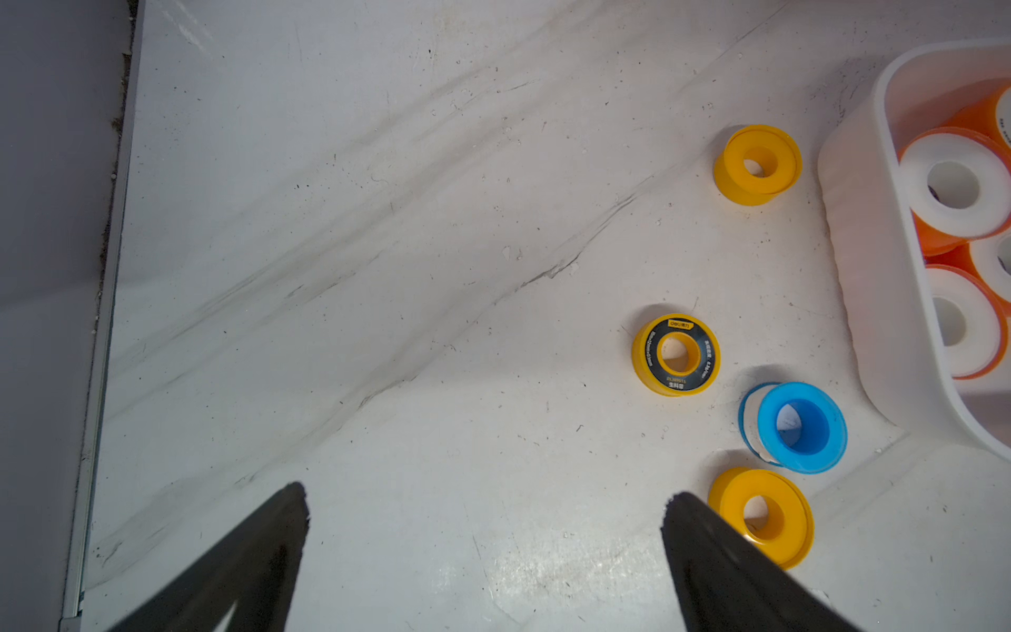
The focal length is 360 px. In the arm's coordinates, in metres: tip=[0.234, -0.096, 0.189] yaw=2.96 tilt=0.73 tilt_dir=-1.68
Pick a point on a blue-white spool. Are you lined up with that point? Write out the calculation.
Blue-white spool: pixel (791, 420)
Spot straight below the gripper: (514, 448)
Offset right in the image ≈ 0.197 m
Offset up in the image ≈ 0.019 m
Image right, in the arm's axes = (cos(yaw), sin(yaw)) = (cos(2.96), sin(2.96)) = (-0.984, 0.181)
Image up, in the arm's axes = (-sin(yaw), cos(yaw)) = (-0.181, -0.984)
Move = offset right · image right + offset up · image up = 0.197 · (-0.984, 0.181) + 0.019 · (-0.181, -0.984) = (-0.197, 0.017) m
Target = tip + move = (0.234, -0.096) + (-0.197, 0.017) = (0.037, -0.079) m
Distance to move = √((-0.197)² + 0.017²) = 0.198 m
Lined up (within 0.02 m)? 0.198 ≥ 0.02, so no
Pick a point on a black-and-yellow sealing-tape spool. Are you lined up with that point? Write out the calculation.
Black-and-yellow sealing-tape spool: pixel (672, 383)
Spot straight below the gripper: (514, 448)
Offset right in the image ≈ 0.110 m
Offset up in the image ≈ 0.042 m
Image right, in the arm's axes = (cos(yaw), sin(yaw)) = (cos(2.96), sin(2.96)) = (-0.984, 0.181)
Image up, in the arm's axes = (-sin(yaw), cos(yaw)) = (-0.181, -0.984)
Move = offset right · image right + offset up · image up = 0.110 · (-0.984, 0.181) + 0.042 · (-0.181, -0.984) = (-0.116, -0.021) m
Target = tip + move = (0.234, -0.096) + (-0.116, -0.021) = (0.118, -0.117) m
Distance to move = √((-0.116)² + (-0.021)²) = 0.118 m
Lined up (within 0.02 m)? 0.118 ≥ 0.02, so no
